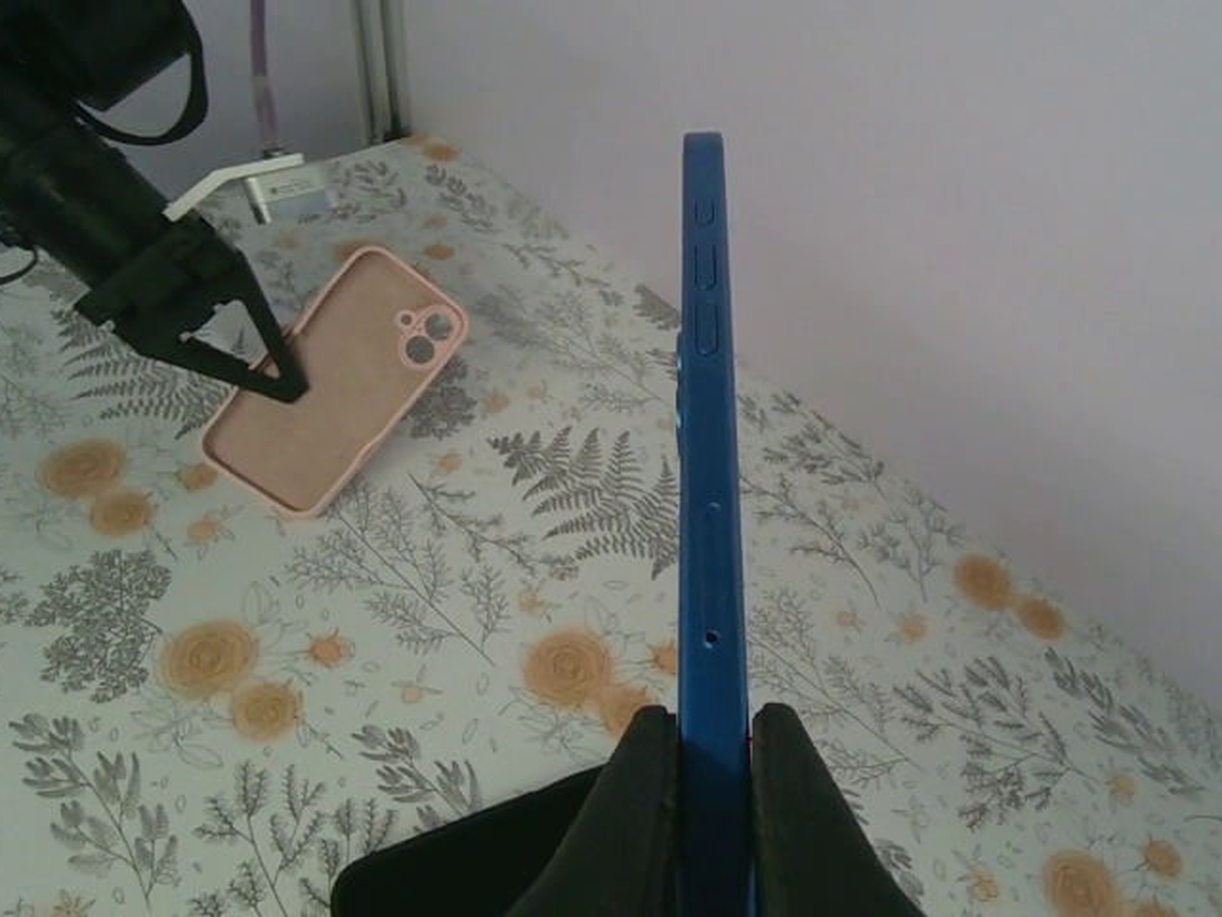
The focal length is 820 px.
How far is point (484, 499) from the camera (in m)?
0.486
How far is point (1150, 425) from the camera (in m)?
0.436
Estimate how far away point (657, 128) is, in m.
0.562
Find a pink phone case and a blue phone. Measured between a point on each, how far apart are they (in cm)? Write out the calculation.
Pink phone case: at (377, 333), depth: about 46.0 cm
Blue phone: at (715, 721), depth: about 8.5 cm
Difference across the image: about 21.3 cm
Depth difference = 46.0 - 8.5 = 37.5 cm
Straight-line distance = sqrt(difference across the image^2 + depth difference^2) = sqrt(21.3^2 + 37.5^2) = 43.1 cm
